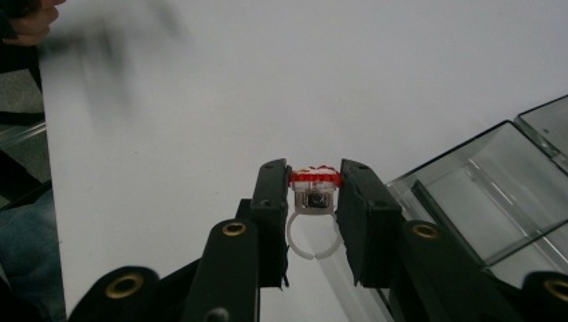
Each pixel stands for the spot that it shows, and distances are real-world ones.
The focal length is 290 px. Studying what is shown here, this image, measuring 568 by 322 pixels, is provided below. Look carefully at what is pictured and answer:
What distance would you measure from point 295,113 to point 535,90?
187mm

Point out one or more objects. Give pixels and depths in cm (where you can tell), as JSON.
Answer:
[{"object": "box wall", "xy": [470, 195], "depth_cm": 19.7}, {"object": "small toy ring", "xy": [315, 201]}]

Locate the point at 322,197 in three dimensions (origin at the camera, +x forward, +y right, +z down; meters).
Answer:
(0.089, 0.012, 0.011)

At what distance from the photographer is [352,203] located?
8.0 cm

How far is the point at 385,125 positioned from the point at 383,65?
0.213ft

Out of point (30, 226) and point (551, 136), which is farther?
point (30, 226)

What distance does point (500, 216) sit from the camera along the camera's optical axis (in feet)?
0.617

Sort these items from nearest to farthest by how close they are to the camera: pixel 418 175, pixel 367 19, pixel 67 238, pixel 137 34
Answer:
pixel 418 175 < pixel 67 238 < pixel 367 19 < pixel 137 34

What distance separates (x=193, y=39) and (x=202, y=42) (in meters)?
0.014

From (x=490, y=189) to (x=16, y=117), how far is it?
172.0 cm

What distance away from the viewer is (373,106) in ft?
0.796

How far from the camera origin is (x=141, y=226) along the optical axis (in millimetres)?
227

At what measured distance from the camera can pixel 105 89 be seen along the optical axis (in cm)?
30.6

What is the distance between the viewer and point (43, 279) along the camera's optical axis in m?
0.330

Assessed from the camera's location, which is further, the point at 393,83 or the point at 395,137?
the point at 393,83

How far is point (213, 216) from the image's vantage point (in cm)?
22.1

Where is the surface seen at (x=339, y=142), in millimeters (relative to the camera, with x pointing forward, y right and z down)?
(232, 45, -14)

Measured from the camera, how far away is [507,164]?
0.195 metres
